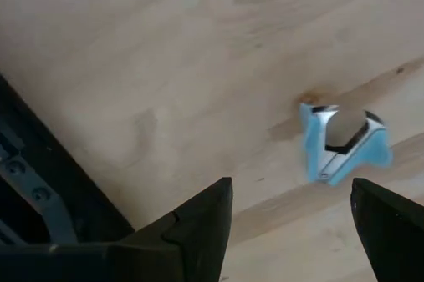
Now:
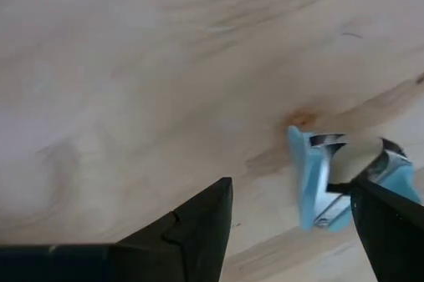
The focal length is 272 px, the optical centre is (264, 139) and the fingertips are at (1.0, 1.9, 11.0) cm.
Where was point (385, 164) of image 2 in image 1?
[367, 129]
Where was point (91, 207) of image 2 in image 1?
[162, 159]
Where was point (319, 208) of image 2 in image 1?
[321, 165]
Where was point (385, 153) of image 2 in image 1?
[366, 121]
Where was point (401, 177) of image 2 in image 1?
[379, 138]
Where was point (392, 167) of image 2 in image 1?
[372, 131]
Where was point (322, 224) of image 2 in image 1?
[323, 178]
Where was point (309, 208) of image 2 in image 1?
[313, 165]
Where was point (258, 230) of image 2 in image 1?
[276, 184]
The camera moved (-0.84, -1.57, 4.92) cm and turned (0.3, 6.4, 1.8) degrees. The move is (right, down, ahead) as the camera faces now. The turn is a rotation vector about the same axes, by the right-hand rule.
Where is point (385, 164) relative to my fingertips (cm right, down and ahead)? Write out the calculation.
Same point in image 1: (367, 129)
Lens distortion: small
Without the rotation = (367, 129) rotated by (-0.3, -6.4, -1.8) degrees = (333, 128)
Disparity in x = 333 - 385 = -52 px
Pixels from centre = 333 - 264 = 69 px
Depth = (focal length * move right - pixels from centre * move ahead) / disparity = (272 * (-0.84) - 69 * 4.92) / (-52) = (-228.48 - 339.48) / (-52) = -567.96 / (-52) = 10.9 cm
Right of the camera = (x - centre x) * depth / focal length = (385 - 264) * 10.9 / 272 = 4.8 cm
Down from the camera = (y - centre y) * depth / focal length = (164 - 139) * 10.9 / 272 = 1.0 cm
From the fingertips = (right, down, depth) - fingertips = (4.8, 1.0, 10.9) - (1.0, 1.9, 11.0) = (3.8, -0.9, -0.1) cm
If I closed now, would that point be between the fingertips? maybe
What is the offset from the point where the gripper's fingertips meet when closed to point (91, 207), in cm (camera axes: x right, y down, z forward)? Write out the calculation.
Same point in image 1: (162, 159)
Lens distortion: small
Without the rotation = (162, 159) rotated by (-0.3, -6.4, -1.8) degrees = (126, 165)
Disparity in y = 165 - 207 = -42 px
Pixels from centre = 165 - 139 = 26 px
Depth = (focal length * move down - pixels from centre * move ahead) / disparity = (272 * (-1.57) - 26 * 4.92) / (-42) = (-427.04 - 127.92) / (-42) = -554.96 / (-42) = 13.2 cm
Right of the camera = (x - centre x) * depth / focal length = (91 - 264) * 13.2 / 272 = -8.4 cm
Down from the camera = (y - centre y) * depth / focal length = (207 - 139) * 13.2 / 272 = 3.3 cm
From the fingertips = (right, down, depth) - fingertips = (-8.4, 3.3, 13.2) - (1.0, 1.9, 11.0) = (-9.4, 1.4, 2.2) cm
If I closed now, would that point be between the fingertips? no
